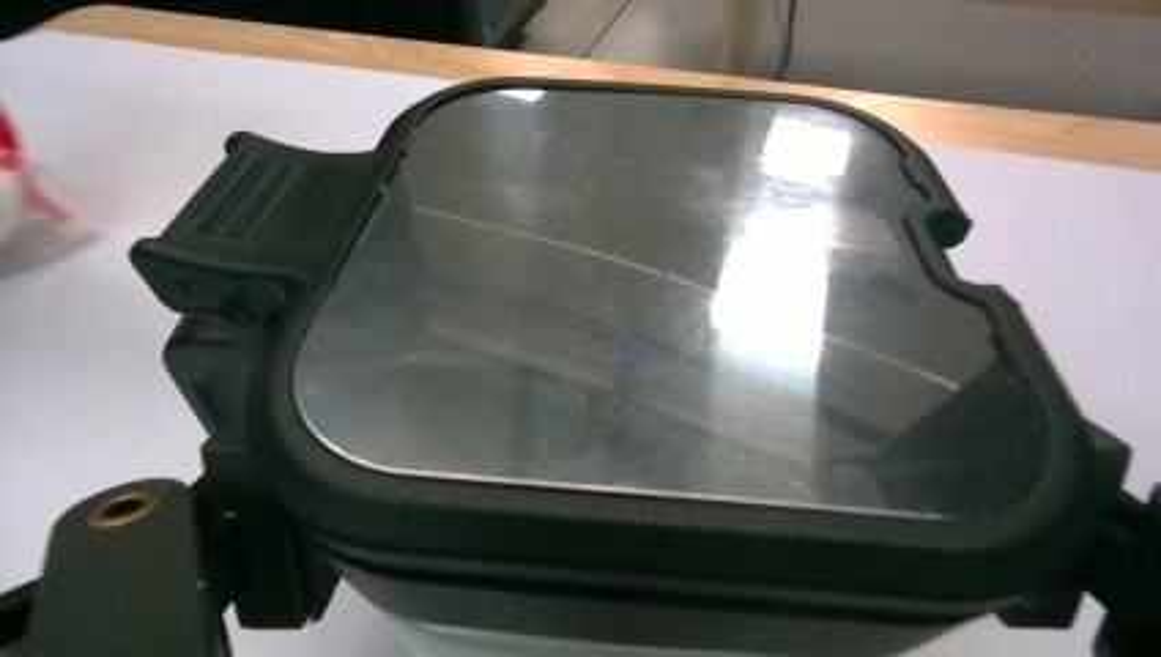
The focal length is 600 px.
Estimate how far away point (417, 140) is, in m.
0.114
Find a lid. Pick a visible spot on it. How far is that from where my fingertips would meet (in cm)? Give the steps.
Where the fingertips would meet: at (626, 362), depth ≈ 11.2 cm
Lid: at (639, 313), depth ≈ 8.3 cm
Forward = object depth − fingertip depth = 8.3 − 11.2 = -2.9 cm
Right of the fingertips ≈ 0.0 cm
Down from the fingertips ≈ -0.9 cm
Distance = √(forward² + right² + down²) = √((-2.9)² + 0.0² + (-0.9)²) = 3.0 cm
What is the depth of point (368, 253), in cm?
8.8
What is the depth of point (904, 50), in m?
1.332
